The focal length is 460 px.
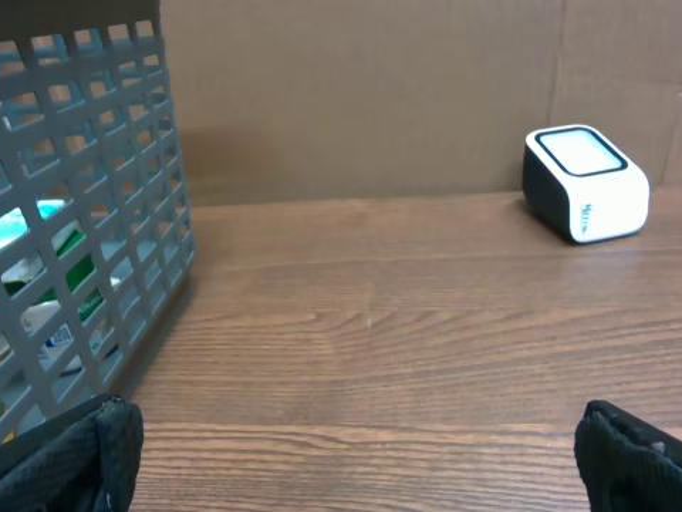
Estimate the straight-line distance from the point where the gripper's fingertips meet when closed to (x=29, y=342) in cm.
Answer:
20.3

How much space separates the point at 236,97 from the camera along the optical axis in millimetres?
595

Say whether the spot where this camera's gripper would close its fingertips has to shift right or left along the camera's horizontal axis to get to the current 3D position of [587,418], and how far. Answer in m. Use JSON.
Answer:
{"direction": "right", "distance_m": 0.048}

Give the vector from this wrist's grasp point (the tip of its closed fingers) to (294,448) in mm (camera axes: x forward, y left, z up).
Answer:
(196, 31, -88)

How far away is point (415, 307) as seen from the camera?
1.325 feet

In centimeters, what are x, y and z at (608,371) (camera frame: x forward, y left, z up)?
(31.5, -18.7, -8.1)

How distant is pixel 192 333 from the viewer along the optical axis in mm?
406

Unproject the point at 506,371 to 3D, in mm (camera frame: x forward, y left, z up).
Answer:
(327, -119, -83)

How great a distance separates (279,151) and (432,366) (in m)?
0.389

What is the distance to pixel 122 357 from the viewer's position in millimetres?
314

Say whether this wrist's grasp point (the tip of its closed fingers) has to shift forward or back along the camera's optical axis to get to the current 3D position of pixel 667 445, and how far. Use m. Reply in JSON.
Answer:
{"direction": "back", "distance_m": 0.024}

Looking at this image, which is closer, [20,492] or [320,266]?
[20,492]

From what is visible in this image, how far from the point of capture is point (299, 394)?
0.331 metres

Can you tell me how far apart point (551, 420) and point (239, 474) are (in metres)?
0.197

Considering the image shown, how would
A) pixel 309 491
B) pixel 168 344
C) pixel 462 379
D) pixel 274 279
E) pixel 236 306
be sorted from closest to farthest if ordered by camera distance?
pixel 309 491
pixel 462 379
pixel 168 344
pixel 236 306
pixel 274 279

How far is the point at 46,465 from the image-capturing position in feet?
0.234

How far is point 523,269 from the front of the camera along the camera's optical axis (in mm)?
437

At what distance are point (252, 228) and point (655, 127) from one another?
50.4cm

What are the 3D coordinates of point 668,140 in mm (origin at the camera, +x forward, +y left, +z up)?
(544, -397, 141)

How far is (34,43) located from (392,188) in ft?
1.463

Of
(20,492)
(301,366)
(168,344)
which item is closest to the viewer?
(20,492)

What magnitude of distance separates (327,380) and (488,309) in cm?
15.2

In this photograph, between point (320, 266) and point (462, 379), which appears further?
point (320, 266)

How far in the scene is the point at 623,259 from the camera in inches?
17.01

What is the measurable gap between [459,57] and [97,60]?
0.397 m

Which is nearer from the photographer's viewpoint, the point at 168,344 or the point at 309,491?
the point at 309,491

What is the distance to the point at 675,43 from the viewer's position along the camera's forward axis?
49.2 centimetres
